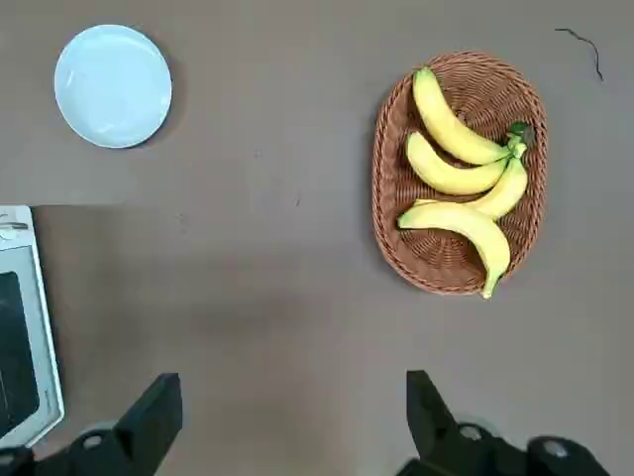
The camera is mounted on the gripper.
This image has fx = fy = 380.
Looking through the camera, pixel (114, 437) is about 9.7 cm away.
Measured from the camera, pixel (318, 180) is 62.0 cm away.
Pixel (97, 459) appears at a camera distance of 8.8 cm.
Along the camera's viewing axis, pixel (537, 225) is 58.5 cm out.
Between pixel (289, 409) and pixel (114, 437), the distance is 61.9 cm.
